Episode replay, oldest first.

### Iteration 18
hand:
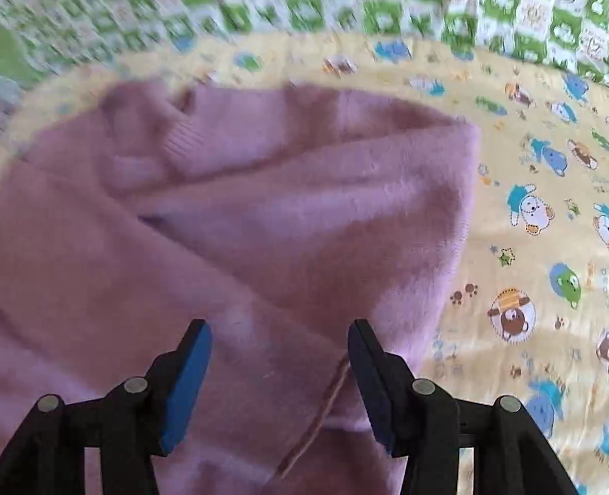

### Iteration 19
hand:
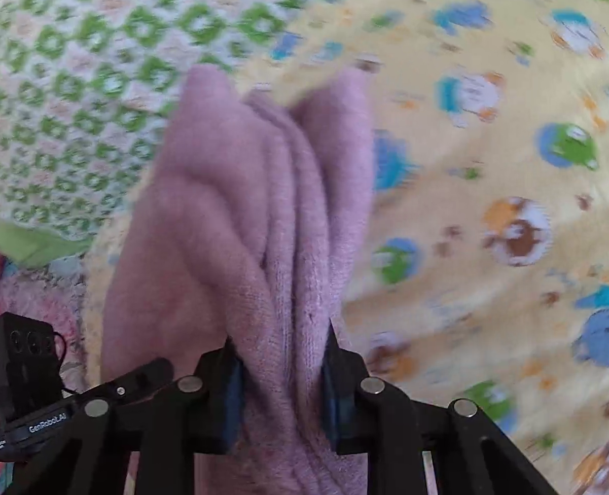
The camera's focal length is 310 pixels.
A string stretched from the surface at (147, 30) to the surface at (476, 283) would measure 34.6 centimetres.
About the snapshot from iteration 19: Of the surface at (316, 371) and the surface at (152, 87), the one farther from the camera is the surface at (152, 87).
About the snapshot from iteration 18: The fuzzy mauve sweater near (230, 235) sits 17.5 centimetres from the camera.
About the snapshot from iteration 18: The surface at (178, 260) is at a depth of 15.7 centimetres.
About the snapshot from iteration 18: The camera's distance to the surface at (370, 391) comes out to 8.6 centimetres.
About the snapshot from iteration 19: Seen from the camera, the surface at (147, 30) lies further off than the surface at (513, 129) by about 12.0 centimetres.
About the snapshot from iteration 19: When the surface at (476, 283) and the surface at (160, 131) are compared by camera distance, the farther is the surface at (160, 131).
